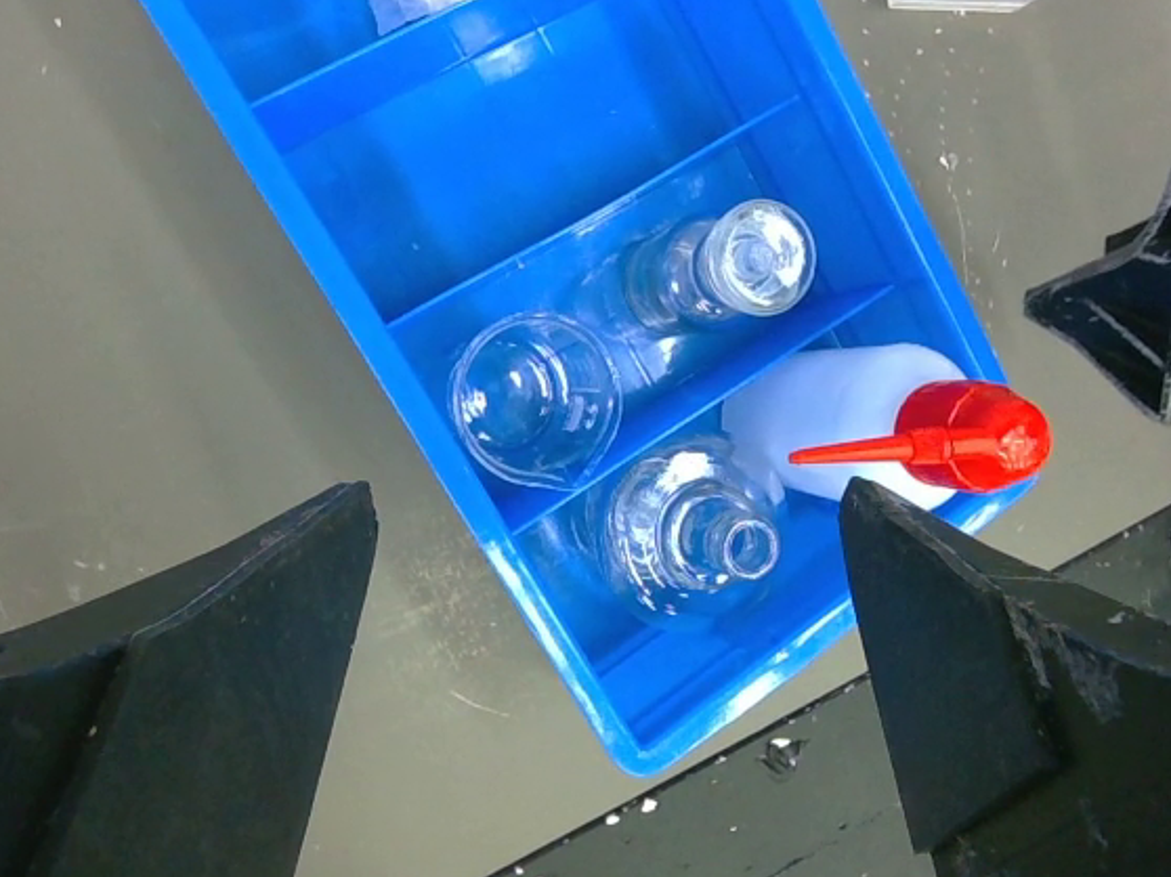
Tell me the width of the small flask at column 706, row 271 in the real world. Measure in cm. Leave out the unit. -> 3.6
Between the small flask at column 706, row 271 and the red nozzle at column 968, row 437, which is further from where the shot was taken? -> small flask
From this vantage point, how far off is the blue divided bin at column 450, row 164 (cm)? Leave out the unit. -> 33.4
